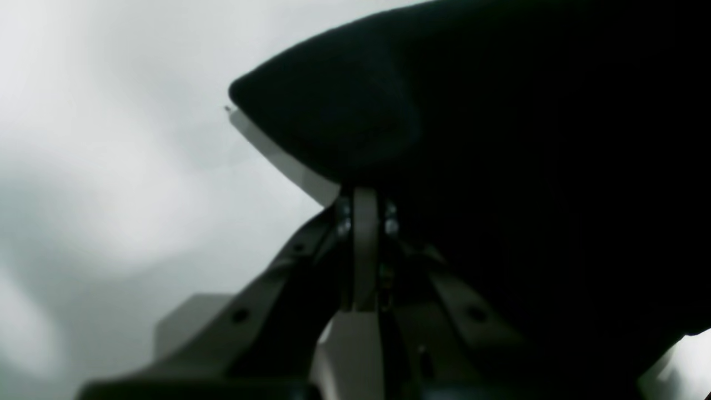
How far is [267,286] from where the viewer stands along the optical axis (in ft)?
0.230

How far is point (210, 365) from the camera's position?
50 mm

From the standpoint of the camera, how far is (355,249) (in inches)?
3.90

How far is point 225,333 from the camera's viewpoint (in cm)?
5.8

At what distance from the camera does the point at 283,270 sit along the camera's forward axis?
0.249 feet

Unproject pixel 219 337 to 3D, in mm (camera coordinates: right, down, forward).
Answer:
(-27, 25, 57)

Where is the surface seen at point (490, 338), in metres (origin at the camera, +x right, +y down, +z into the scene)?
(0.024, 0.025, 0.056)

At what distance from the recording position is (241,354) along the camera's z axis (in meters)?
0.053

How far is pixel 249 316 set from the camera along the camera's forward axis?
0.062m

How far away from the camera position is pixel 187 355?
0.053 meters

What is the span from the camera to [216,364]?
51 millimetres
